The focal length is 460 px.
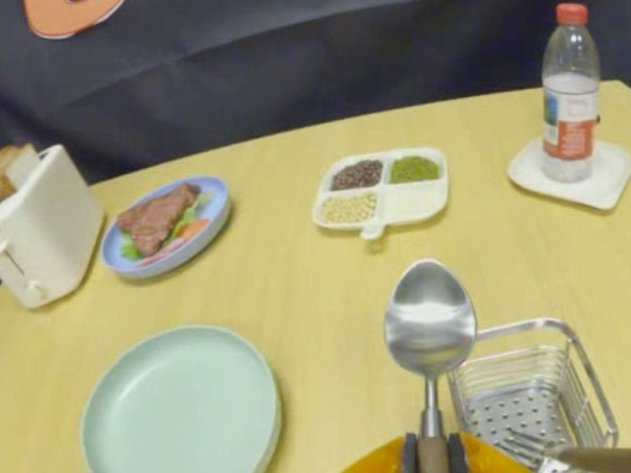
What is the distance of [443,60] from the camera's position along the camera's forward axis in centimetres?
81.3

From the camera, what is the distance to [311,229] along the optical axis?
53.3cm

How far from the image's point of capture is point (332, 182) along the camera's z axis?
58.0cm

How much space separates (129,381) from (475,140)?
553 millimetres

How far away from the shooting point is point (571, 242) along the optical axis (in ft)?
1.27

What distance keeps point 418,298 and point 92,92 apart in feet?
3.17

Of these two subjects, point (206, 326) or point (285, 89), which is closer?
point (206, 326)

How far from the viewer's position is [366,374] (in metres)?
0.34

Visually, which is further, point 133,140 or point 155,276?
point 133,140

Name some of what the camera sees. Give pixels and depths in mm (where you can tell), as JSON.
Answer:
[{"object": "wire cutlery holder", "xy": [585, 377]}, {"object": "water bottle", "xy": [572, 95]}, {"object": "brown wooden handle", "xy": [624, 462]}, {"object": "pale green plate", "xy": [181, 422], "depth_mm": 348}, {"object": "metal spoon", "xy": [428, 321], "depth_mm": 165}, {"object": "white toaster", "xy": [37, 226]}]

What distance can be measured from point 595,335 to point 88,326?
1.782ft

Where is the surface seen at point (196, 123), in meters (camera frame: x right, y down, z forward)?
(-0.267, -0.270, 0.931)

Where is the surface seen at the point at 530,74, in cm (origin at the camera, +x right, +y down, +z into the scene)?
(41.4, -38.8, 79.6)

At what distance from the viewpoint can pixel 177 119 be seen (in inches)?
36.36

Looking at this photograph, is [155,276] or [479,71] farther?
[479,71]

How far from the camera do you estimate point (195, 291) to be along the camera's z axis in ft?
1.63

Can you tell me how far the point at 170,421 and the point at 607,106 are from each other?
2.537 feet

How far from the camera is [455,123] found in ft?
2.15
